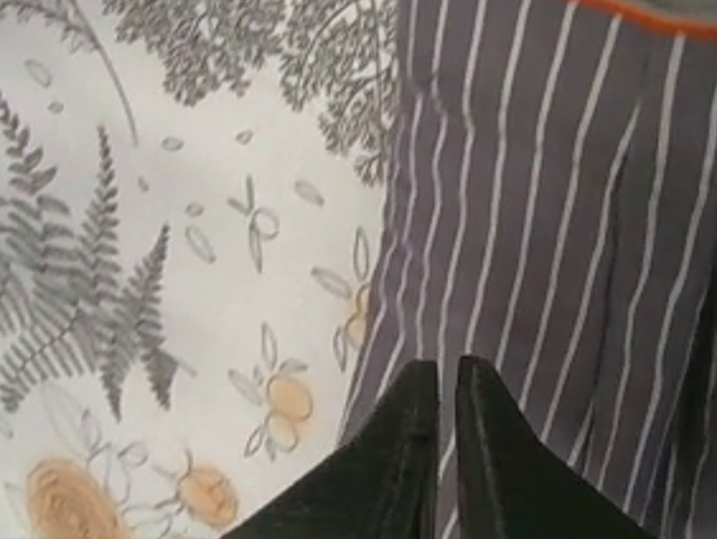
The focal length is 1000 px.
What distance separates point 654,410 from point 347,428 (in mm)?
58

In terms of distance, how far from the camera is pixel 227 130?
0.727ft

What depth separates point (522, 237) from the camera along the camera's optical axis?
15.5 centimetres

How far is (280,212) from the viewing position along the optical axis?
220 mm

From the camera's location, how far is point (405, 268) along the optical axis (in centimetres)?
18.2

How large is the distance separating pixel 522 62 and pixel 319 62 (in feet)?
0.222

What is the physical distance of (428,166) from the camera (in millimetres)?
167

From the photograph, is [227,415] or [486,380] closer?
[486,380]

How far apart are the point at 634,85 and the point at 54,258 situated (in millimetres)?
177

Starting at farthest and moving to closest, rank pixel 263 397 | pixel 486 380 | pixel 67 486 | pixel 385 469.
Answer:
pixel 67 486 > pixel 263 397 > pixel 486 380 > pixel 385 469

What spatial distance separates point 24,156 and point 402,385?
0.538 ft

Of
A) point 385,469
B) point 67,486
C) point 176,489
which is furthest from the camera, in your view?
point 67,486

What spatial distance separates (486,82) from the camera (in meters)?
0.151

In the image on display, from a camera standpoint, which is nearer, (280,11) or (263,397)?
(280,11)

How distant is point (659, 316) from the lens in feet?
0.466

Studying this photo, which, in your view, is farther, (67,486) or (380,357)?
(67,486)

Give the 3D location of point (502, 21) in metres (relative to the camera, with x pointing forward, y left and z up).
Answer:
(0.145, -0.021, 0.036)

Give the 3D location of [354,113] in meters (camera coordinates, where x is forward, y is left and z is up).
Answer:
(0.202, 0.000, 0.031)

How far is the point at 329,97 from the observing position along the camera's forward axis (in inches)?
8.05

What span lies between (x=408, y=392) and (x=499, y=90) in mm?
51

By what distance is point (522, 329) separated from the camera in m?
0.162

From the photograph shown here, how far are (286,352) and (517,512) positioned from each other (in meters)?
0.146

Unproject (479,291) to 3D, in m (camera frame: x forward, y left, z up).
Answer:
(0.166, -0.020, -0.004)
